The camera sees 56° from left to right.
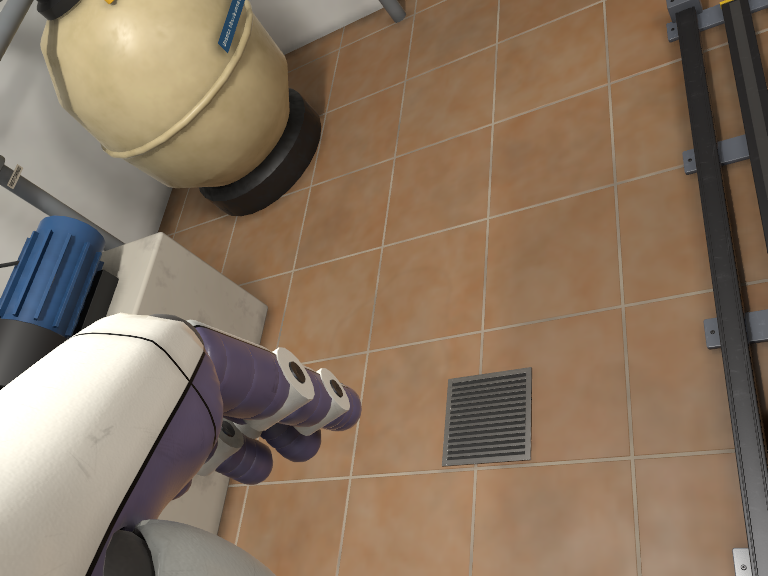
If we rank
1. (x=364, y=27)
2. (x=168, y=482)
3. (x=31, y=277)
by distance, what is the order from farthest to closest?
(x=364, y=27) → (x=31, y=277) → (x=168, y=482)

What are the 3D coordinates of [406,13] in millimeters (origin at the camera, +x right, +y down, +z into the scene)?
(77, -945, 2463)

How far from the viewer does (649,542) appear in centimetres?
122.0

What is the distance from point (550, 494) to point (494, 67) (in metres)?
1.246

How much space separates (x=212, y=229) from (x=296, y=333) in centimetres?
69.6

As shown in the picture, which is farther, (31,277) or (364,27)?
(364,27)

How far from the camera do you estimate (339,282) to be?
1.980 metres

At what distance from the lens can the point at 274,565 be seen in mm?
1633

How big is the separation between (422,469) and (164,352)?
4.824 feet

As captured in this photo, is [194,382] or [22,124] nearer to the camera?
[194,382]

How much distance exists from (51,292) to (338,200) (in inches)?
33.88

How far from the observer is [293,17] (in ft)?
8.692

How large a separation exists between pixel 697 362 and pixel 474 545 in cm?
54.7

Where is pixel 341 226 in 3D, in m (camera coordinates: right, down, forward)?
(-0.124, -0.180, 2.094)

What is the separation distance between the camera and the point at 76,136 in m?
2.461

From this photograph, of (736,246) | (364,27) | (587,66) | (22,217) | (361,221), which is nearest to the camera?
(736,246)

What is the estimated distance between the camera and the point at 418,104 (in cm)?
217.5

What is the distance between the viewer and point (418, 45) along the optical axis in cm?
232.9

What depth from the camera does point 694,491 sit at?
1.220 metres

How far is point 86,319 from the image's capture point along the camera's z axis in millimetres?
1702

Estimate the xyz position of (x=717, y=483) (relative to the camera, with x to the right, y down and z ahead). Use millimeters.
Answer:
(562, 329, 1206)

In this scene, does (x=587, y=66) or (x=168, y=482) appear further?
(x=587, y=66)

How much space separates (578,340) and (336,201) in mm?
950
